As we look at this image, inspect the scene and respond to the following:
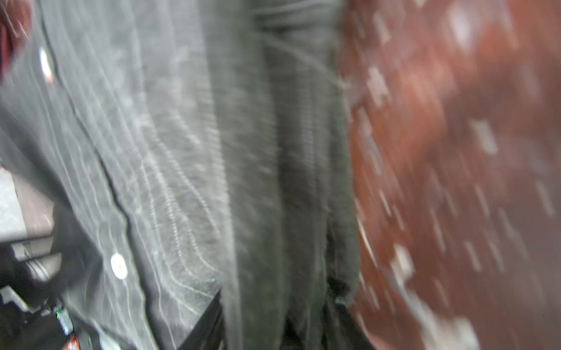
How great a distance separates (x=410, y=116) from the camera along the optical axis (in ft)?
0.22

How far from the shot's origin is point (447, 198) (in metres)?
0.07

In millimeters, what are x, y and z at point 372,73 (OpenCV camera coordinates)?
(36, -35, 71)

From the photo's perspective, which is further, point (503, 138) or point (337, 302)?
point (337, 302)

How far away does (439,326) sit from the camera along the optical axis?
0.244 ft

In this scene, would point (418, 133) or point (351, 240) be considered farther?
point (351, 240)

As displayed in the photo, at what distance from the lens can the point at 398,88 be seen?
0.07m

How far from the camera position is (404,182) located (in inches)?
2.83

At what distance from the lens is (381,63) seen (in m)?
0.07

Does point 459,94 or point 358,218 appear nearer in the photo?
point 459,94

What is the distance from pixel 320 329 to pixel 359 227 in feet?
0.14

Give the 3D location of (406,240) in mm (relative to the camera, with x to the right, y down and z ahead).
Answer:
(51, 23, 75)

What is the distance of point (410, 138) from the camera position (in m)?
0.07

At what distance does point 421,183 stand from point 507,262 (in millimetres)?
32

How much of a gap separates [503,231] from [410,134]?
0.04m

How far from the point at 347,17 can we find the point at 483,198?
0.07 metres

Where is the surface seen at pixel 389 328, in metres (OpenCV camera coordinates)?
(0.049, 0.061, 0.084)

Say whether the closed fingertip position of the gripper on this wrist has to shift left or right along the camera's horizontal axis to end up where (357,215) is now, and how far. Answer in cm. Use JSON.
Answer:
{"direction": "right", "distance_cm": 3.7}

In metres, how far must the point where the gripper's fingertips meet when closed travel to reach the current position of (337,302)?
0.03

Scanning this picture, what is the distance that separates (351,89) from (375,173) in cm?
3.2

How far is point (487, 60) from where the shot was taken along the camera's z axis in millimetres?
57

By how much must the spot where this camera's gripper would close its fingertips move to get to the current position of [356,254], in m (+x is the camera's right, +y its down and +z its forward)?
(0.038, -0.018, -0.007)

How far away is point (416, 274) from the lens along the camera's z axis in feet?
0.25

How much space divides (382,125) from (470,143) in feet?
0.08
